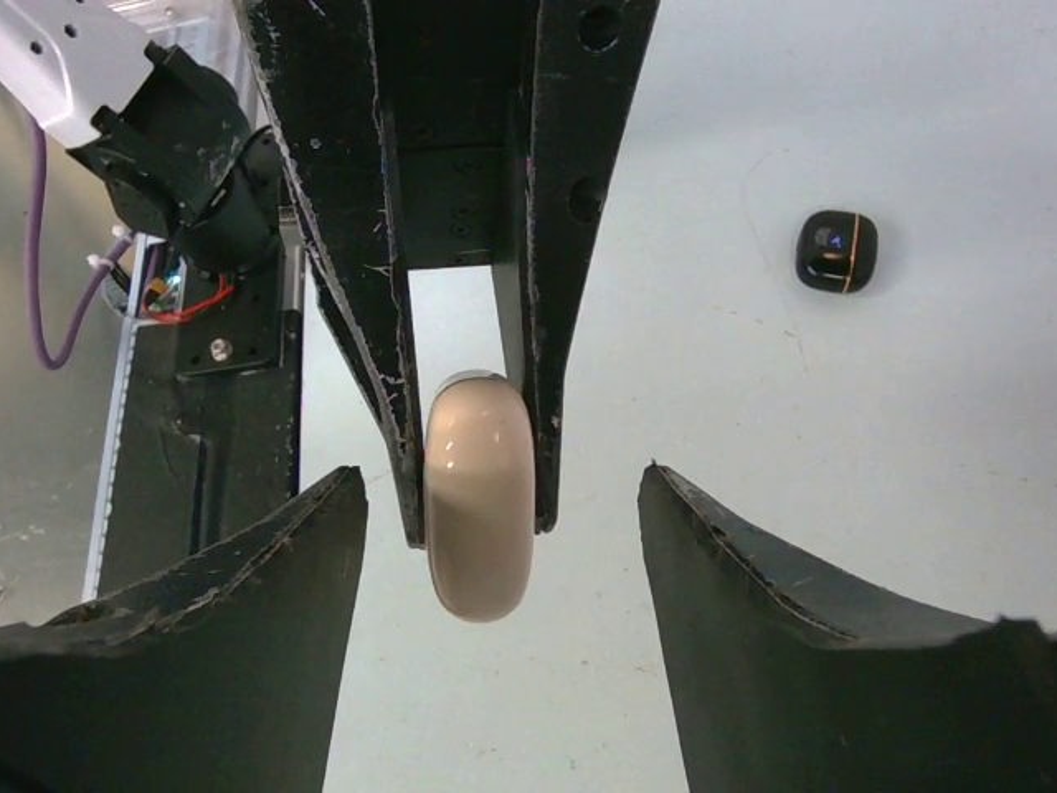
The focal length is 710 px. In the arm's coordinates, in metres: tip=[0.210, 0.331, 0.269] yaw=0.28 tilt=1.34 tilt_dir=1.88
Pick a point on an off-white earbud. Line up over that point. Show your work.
Off-white earbud: pixel (476, 478)
Spot straight below the gripper: (502, 481)
Error right in the picture ≈ -0.003 m
Error up in the picture ≈ -0.003 m
Picture right, in the arm's axes = (cos(yaw), sin(yaw)) = (cos(0.28), sin(0.28)) = (0.961, 0.276)
Picture up, in the arm's axes = (-sin(yaw), cos(yaw)) = (-0.276, 0.961)
Move = error right × picture right + error up × picture up = -0.003 × (0.961, 0.276) + (-0.003) × (-0.276, 0.961) = (-0.002, -0.004) m
Goal = tip + move = (0.210, 0.331) + (-0.002, -0.004) = (0.208, 0.327) m
Length of the move = √((-0.002)² + (-0.004)²) = 0.004 m
Lined up already (within 0.02 m)? 0.004 < 0.02, so yes
